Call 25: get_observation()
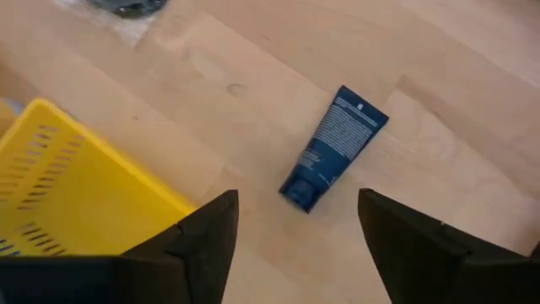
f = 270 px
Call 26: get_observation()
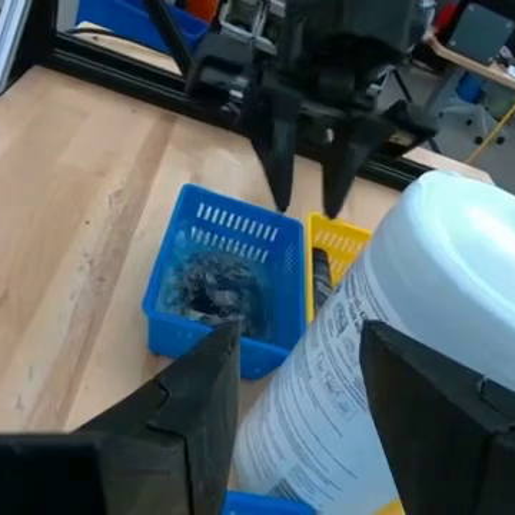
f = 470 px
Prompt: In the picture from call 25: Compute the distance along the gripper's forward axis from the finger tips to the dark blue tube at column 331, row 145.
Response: 0.099 m

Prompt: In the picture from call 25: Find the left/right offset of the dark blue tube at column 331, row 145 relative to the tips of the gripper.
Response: right 0.035 m

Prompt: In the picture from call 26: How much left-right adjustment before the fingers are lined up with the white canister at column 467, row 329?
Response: right 0.060 m

